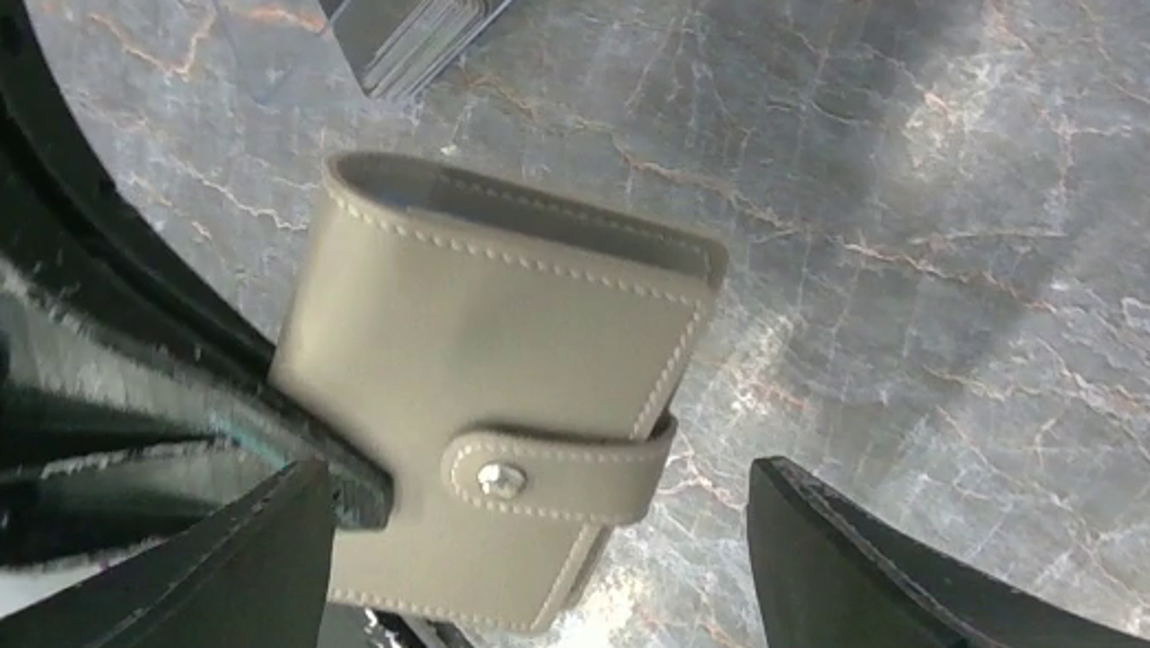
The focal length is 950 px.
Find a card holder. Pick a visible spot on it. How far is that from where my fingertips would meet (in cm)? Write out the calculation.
Where the fingertips would meet: pixel (541, 477), depth ≈ 14.9 cm
Card holder: pixel (496, 314), depth ≈ 17.4 cm
Ahead = object depth − fingertip depth = 17.4 − 14.9 = 2.5 cm
Right of the fingertips ≈ -0.8 cm
Down from the fingertips ≈ -2.7 cm
Distance = √(ahead² + right² + down²) = √(2.5² + (-0.8)² + (-2.7)²) = 3.8 cm
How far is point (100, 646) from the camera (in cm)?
7.7
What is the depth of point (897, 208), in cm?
25.1
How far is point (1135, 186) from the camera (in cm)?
21.7
